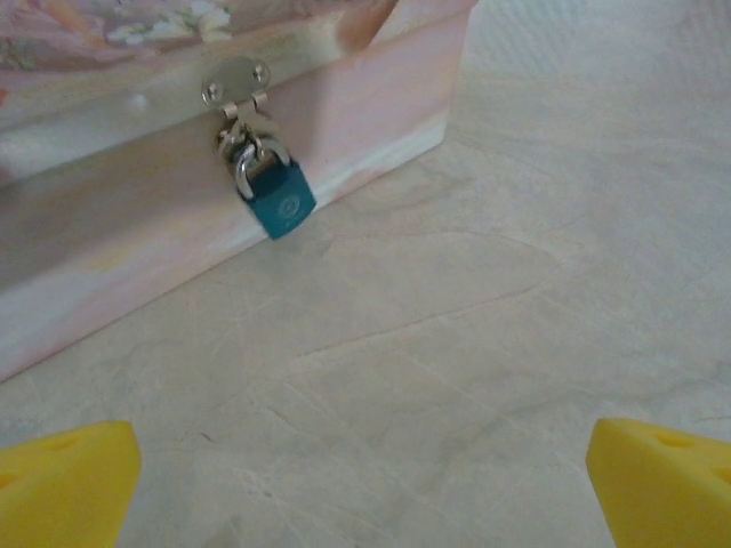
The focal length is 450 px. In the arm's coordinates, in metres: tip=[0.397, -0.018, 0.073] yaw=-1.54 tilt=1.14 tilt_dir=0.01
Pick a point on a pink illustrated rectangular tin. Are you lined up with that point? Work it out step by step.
Pink illustrated rectangular tin: pixel (103, 240)
Where the gripper would land if lowered vertically: (353, 506)
Offset right in the picture ≈ -0.083 m
Offset up in the picture ≈ 0.070 m
Picture right, in the arm's axes = (cos(yaw), sin(yaw)) = (cos(-1.54), sin(-1.54)) = (0.031, -1.000)
Picture up, in the arm's axes = (-sin(yaw), cos(yaw)) = (1.000, 0.031)
Move = offset right · picture right + offset up · picture up = -0.083 · (0.031, -1.000) + 0.070 · (1.000, 0.031) = (0.067, 0.085) m
Target = tip + move = (0.397, -0.018) + (0.067, 0.085) = (0.464, 0.067) m
Distance to move = √(0.067² + 0.085²) = 0.108 m
Lined up (within 0.02 m)? 0.108 ≥ 0.02, so no
